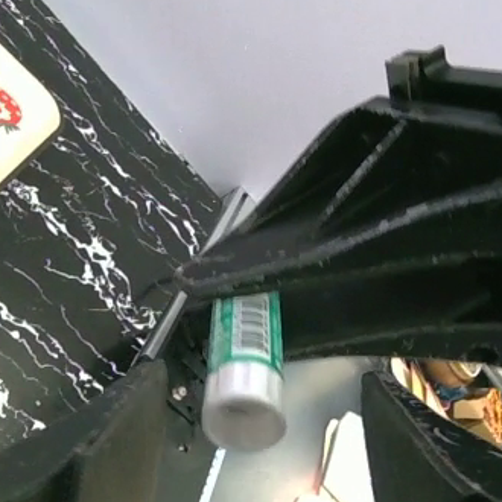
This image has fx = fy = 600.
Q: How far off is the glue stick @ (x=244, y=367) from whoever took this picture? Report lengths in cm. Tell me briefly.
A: The distance between the lens and the glue stick @ (x=244, y=367) is 13.8 cm.
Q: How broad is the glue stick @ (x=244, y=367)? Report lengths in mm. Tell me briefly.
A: The glue stick @ (x=244, y=367) has a width of 18 mm.
